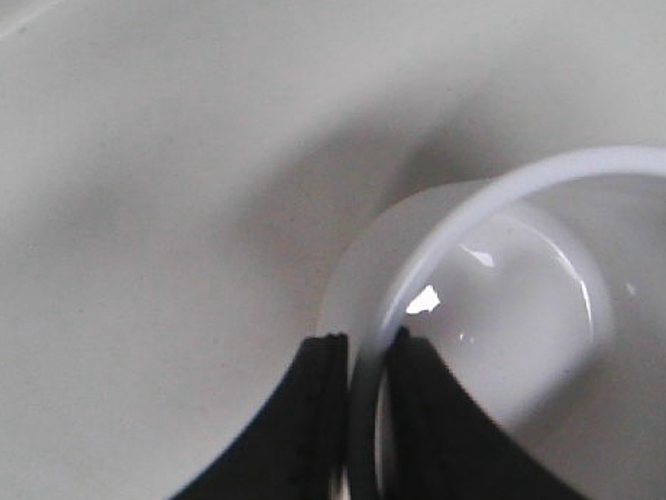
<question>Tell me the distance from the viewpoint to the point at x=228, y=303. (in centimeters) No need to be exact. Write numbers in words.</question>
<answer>twenty-one centimetres</answer>
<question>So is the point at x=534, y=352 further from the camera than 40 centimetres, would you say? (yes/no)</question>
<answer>no</answer>
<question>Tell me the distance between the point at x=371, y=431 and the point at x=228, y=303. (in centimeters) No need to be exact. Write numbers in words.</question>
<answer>eleven centimetres</answer>
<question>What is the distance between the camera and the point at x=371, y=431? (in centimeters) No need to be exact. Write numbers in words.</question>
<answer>eleven centimetres</answer>
